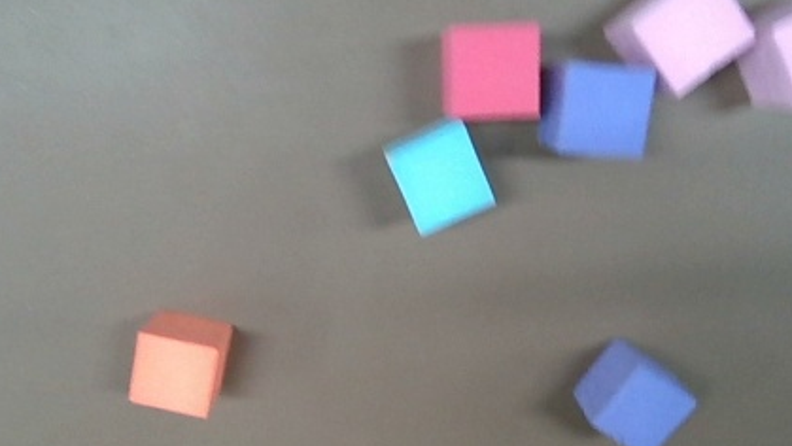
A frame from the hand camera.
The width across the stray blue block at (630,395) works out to 8 centimeters.
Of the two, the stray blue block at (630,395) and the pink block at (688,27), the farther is the stray blue block.
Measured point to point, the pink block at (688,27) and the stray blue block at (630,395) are 27 centimeters apart.
